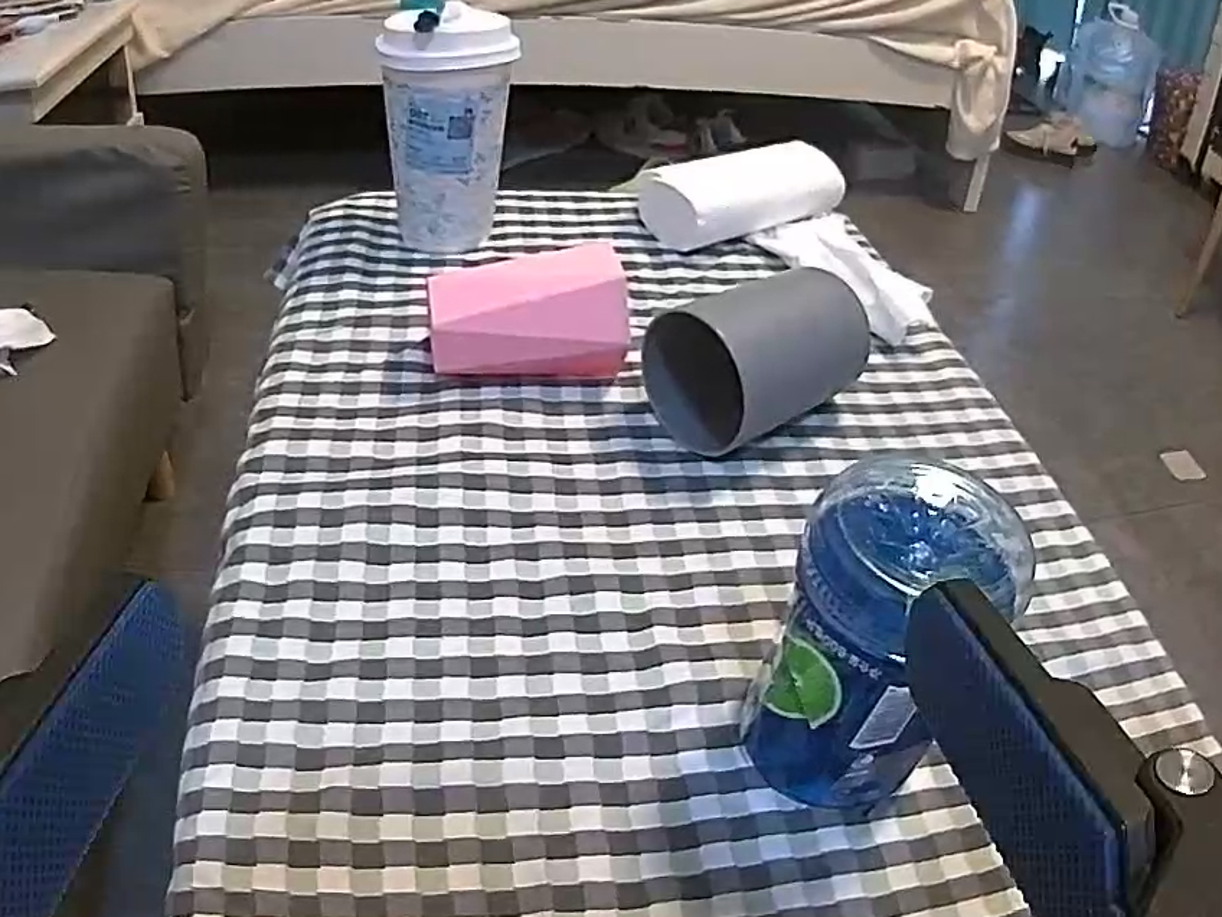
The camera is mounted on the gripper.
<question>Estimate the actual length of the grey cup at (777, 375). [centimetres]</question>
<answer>11.7 centimetres</answer>
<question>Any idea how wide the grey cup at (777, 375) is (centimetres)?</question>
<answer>6.7 centimetres</answer>
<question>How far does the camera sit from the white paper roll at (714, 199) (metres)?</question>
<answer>0.564 metres</answer>
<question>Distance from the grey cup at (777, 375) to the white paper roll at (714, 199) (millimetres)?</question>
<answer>206 millimetres</answer>
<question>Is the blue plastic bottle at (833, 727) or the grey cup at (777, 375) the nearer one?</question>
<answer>the blue plastic bottle</answer>
